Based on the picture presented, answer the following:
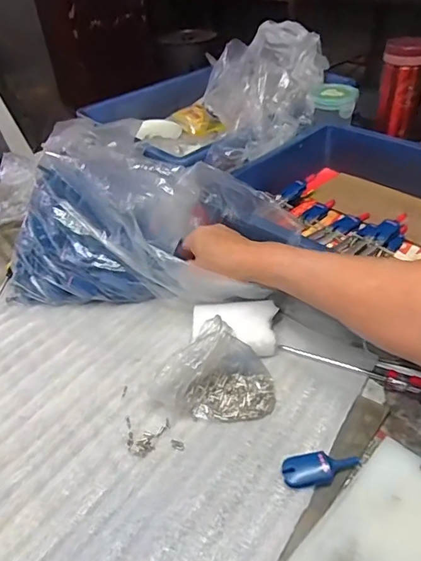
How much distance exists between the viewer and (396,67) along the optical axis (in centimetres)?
59.1

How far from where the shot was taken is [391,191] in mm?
640

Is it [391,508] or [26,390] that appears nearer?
[391,508]

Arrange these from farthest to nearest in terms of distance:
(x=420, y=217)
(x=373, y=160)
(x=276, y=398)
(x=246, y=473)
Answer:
(x=373, y=160), (x=420, y=217), (x=276, y=398), (x=246, y=473)

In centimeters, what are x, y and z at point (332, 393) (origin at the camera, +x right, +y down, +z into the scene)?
(10.8, 10.0, 39.0)

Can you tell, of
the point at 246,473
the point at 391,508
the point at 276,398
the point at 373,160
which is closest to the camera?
the point at 391,508

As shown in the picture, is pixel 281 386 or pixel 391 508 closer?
pixel 391 508

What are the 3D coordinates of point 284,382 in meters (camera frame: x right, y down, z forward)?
(0.068, 0.093, 0.406)

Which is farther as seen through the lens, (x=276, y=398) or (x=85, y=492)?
(x=276, y=398)

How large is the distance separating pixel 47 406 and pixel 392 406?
1.014ft

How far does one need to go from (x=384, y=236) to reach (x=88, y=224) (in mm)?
339

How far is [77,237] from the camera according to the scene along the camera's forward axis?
472mm

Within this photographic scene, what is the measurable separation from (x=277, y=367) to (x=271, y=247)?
115mm

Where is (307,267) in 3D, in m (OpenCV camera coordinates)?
(0.082, -0.011, 0.371)

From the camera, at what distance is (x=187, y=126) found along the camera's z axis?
2.744 feet

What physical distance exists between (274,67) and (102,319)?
46.4cm

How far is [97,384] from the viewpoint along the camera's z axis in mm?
424

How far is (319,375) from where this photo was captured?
0.41 m

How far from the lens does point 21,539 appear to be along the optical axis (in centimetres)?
31.8

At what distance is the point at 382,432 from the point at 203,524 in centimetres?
16.2

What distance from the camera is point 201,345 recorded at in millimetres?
367

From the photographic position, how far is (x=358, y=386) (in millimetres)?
392

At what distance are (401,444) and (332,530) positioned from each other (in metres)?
0.09
